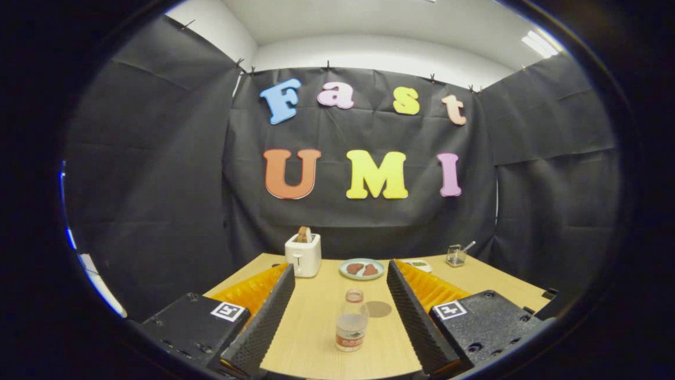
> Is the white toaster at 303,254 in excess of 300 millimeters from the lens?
yes
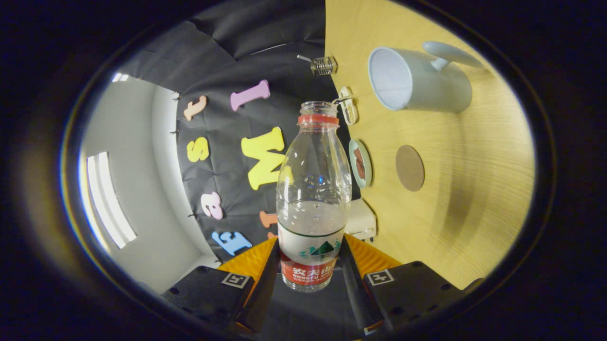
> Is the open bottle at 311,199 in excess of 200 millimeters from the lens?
no
